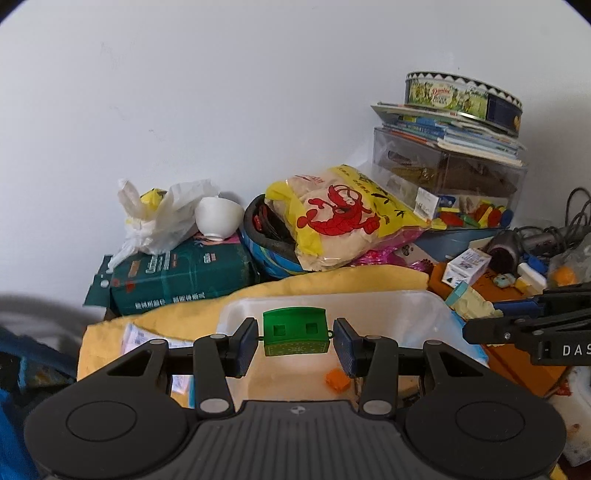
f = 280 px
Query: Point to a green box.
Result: (177, 277)
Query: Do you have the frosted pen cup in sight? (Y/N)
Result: N
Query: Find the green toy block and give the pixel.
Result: (296, 332)
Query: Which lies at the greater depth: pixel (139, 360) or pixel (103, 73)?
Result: Pixel (103, 73)
